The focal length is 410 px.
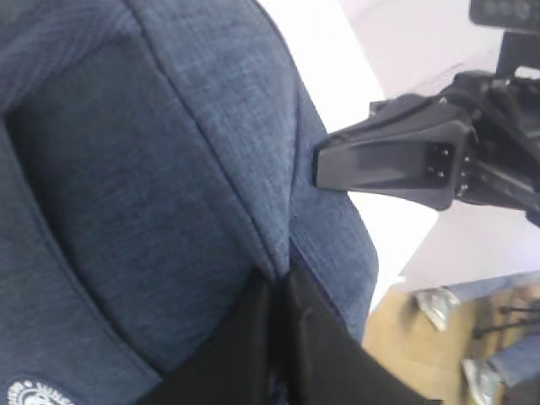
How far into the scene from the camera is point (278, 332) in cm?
10.4

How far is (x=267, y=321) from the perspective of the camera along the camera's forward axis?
89 mm

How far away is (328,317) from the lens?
0.291ft

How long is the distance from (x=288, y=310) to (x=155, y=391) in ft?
0.121

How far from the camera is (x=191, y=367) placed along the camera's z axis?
71 millimetres

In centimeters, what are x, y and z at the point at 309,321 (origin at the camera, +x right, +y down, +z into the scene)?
(0.8, 2.8, 8.7)

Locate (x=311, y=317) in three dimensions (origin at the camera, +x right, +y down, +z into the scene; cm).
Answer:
(0.9, 2.7, 8.8)

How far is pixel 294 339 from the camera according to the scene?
0.082 m

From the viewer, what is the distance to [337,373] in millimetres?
69

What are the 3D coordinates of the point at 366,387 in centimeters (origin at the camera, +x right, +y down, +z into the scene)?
(1.5, 3.1, 6.5)

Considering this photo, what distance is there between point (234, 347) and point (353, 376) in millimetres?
23

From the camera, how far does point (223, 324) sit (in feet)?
0.285

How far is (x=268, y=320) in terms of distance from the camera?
92mm

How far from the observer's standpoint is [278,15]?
1.907ft
